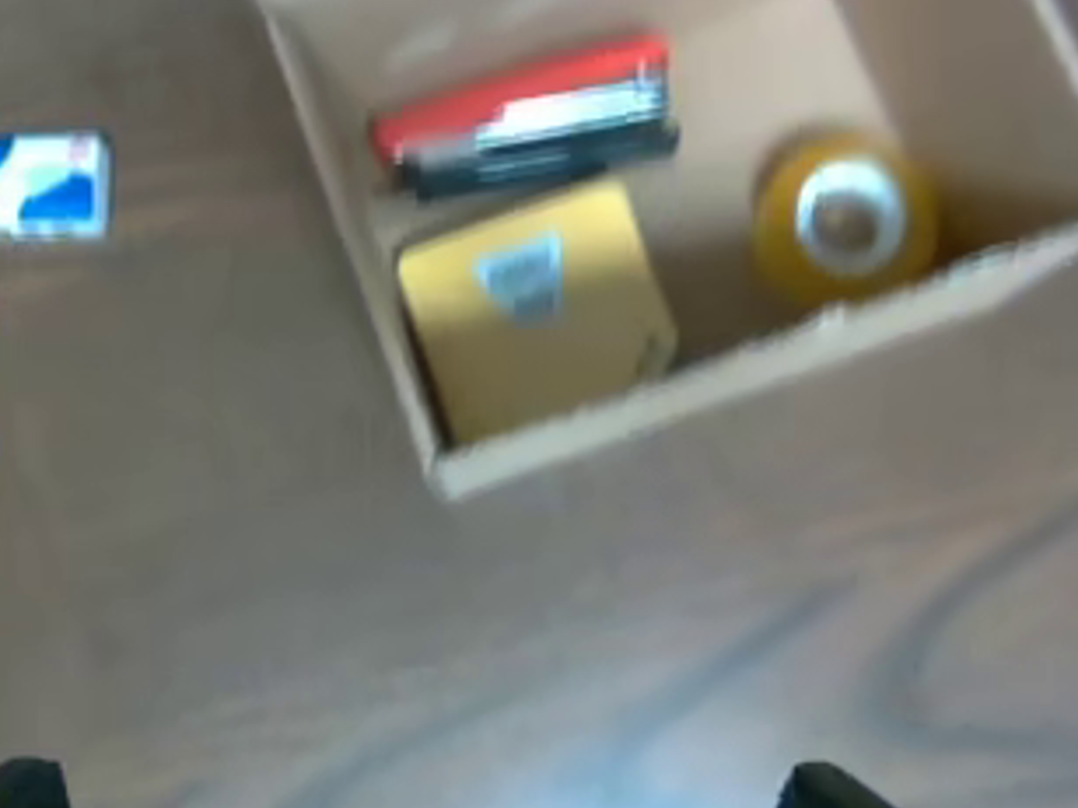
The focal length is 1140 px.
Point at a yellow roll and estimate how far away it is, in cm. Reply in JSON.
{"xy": [848, 211], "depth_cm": 36.8}
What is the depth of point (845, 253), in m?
0.36
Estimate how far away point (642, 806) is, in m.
0.36
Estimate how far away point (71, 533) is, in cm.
39.2
